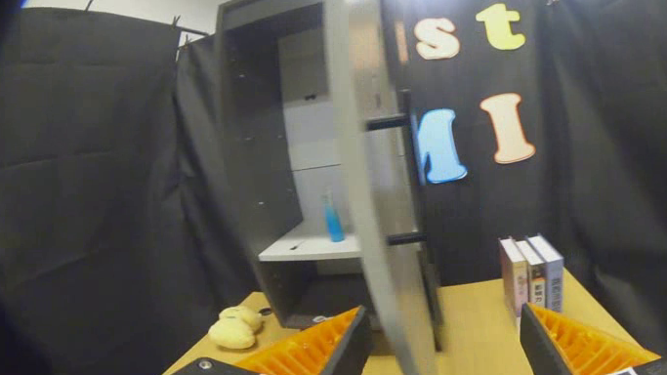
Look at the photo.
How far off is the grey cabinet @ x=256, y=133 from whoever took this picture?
About 747 mm.
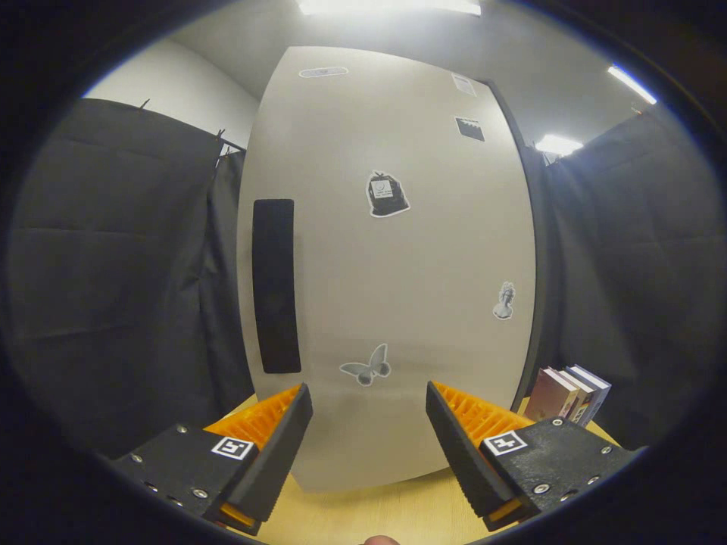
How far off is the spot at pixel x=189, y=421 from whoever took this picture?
About 622 mm.
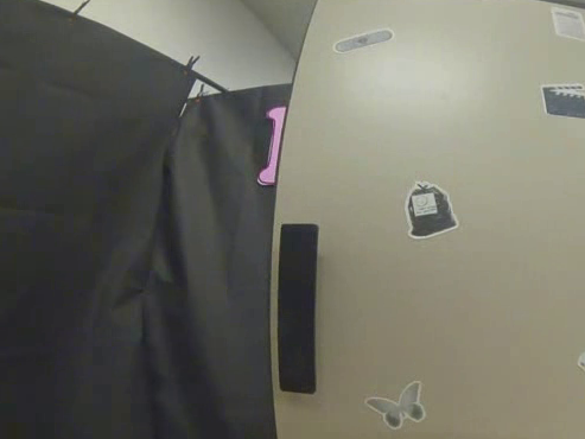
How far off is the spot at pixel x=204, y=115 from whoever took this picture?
About 1319 mm.
